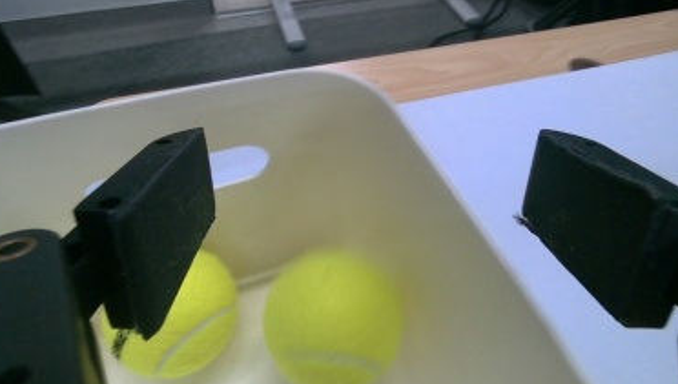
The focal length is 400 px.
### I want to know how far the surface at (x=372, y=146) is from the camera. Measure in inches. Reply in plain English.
Along the camera's viewing axis, the surface at (x=372, y=146) is 7.0 inches out.

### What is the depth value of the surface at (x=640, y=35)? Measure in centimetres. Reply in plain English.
The surface at (x=640, y=35) lies at roughly 52.1 centimetres from the camera.

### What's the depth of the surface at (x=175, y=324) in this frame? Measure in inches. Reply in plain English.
Relative to the camera, the surface at (x=175, y=324) sits at a depth of 7.8 inches.

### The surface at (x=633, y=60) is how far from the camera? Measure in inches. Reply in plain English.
From the lens, the surface at (x=633, y=60) is about 17.7 inches away.

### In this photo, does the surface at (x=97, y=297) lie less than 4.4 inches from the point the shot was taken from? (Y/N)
Y

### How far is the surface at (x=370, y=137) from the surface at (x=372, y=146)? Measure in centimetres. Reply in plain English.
Measured point to point, the surface at (x=370, y=137) and the surface at (x=372, y=146) are 0.5 centimetres apart.

